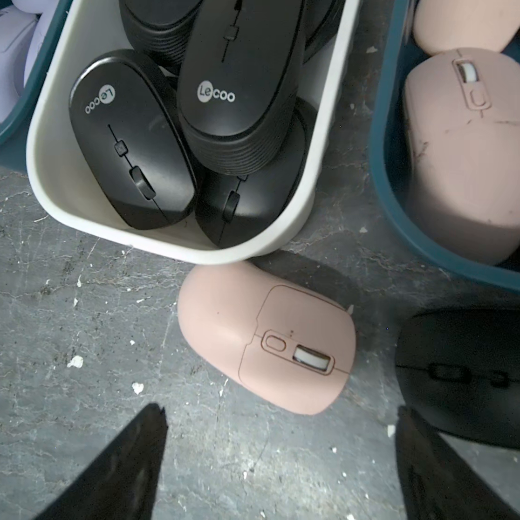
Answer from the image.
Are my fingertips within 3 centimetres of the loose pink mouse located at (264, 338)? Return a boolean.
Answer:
False
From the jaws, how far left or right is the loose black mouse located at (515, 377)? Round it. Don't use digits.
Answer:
Right: ten centimetres.
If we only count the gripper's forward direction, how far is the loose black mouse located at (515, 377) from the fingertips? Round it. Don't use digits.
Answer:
Three centimetres.
